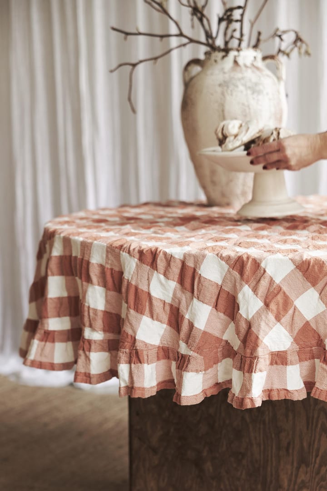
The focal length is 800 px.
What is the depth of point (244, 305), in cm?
133.8
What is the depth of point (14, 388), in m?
2.947
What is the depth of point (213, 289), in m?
1.365
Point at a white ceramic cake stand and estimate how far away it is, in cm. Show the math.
Pixel: (262, 185)
Opposite edges: (212, 147), (294, 213)
Size in the image = sqrt((294 - 212)**2 + (213 - 147)**2) = 105 px
True size ~ 23.1 cm
Depth = focal length * true size / size in the image = 800 * 23.1 / 105 = 176.0 cm
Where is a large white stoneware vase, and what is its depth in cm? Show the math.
Pixel: (228, 101)
Opposite edges: (209, 204), (241, 49)
Size in the image = sqrt((241 - 209)**2 + (204 - 49)**2) = 158 px
True size ~ 39.4 cm
Depth = focal length * true size / size in the image = 800 * 39.4 / 158 = 199.5 cm
